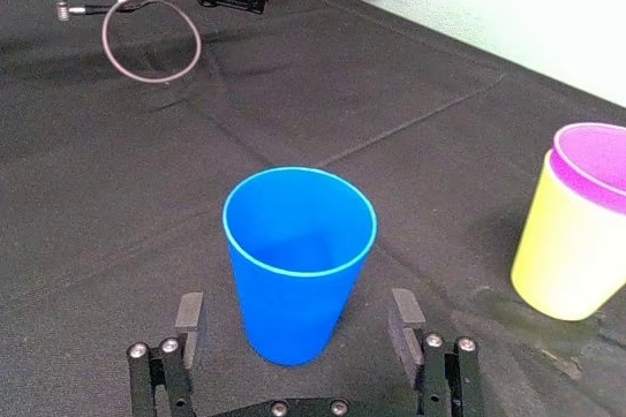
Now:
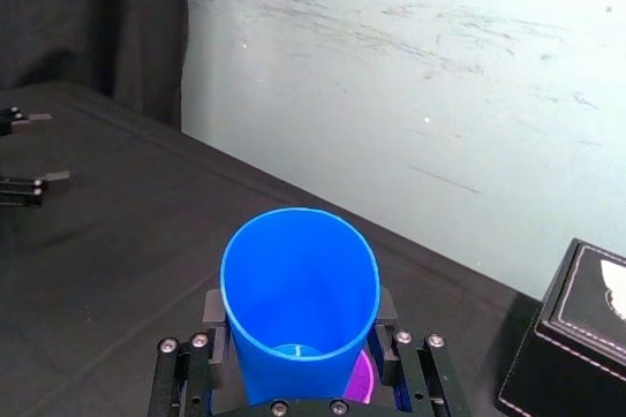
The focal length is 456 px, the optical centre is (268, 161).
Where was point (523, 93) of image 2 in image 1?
out of view
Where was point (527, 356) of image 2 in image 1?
out of view
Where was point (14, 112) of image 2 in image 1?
out of view
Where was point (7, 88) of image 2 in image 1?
out of view
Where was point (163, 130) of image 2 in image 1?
out of view
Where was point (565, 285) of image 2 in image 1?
out of view
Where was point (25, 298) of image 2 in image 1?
[236, 111]
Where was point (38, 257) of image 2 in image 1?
[242, 82]
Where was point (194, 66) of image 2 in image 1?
out of view
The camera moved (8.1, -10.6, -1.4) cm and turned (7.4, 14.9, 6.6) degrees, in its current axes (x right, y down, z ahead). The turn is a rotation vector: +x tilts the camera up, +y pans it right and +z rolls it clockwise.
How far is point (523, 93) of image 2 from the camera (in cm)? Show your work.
Match in image 1: out of view, so can't triangulate
Depth by eye ≈ 62.6 cm
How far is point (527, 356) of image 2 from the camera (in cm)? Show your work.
Match in image 1: out of view, so can't triangulate
Depth by eye ≈ 31.3 cm
